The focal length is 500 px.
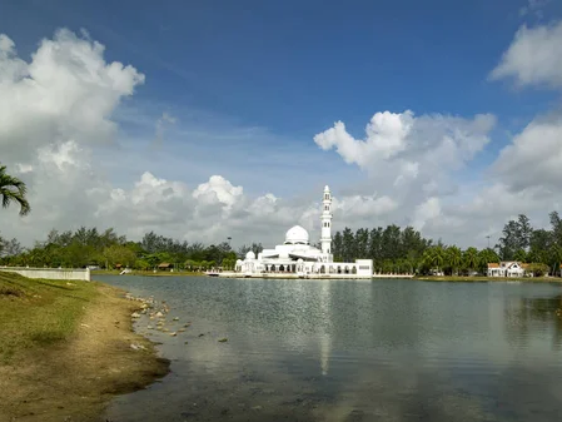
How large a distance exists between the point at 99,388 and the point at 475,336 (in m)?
23.3

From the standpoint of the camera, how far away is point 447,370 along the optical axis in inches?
831

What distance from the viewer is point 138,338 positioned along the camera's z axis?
90.8ft

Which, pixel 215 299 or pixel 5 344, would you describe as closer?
pixel 5 344

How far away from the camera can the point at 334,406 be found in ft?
51.1

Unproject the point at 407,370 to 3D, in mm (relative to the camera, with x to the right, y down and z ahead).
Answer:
(5350, 6726, 20972)

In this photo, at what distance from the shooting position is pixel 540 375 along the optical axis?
65.2 feet

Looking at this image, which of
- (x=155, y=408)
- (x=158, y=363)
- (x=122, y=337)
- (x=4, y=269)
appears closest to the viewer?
(x=155, y=408)

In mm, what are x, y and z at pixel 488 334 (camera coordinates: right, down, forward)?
(13401, 8005, 31623)

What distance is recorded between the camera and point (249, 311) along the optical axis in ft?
154

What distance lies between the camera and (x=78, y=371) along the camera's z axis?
17.9 meters

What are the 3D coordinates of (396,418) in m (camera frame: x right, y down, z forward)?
(3.32, 5.98, 14.29)

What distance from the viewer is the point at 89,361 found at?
1944cm

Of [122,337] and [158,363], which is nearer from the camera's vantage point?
[158,363]

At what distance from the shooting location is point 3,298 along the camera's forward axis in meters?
29.9

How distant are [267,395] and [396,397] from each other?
4.30 meters

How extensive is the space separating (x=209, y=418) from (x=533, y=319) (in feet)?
113

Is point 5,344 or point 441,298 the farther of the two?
point 441,298

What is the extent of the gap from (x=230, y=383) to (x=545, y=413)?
34.2ft

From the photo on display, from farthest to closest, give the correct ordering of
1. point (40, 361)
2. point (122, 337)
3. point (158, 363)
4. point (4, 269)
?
point (4, 269) > point (122, 337) > point (158, 363) > point (40, 361)

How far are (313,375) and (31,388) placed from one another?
9.92m

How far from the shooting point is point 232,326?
117ft

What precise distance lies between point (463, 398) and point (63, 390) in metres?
12.7
